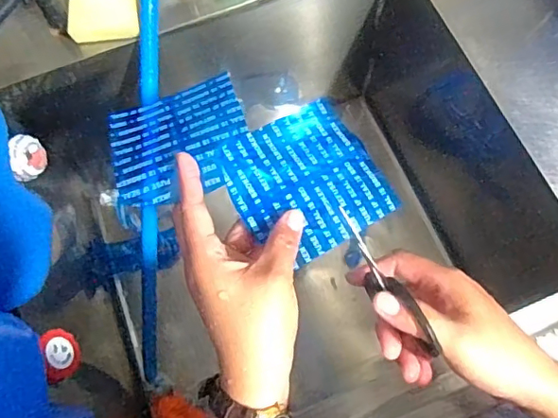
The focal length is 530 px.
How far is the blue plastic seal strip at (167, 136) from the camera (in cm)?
38.5
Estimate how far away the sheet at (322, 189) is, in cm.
36.8
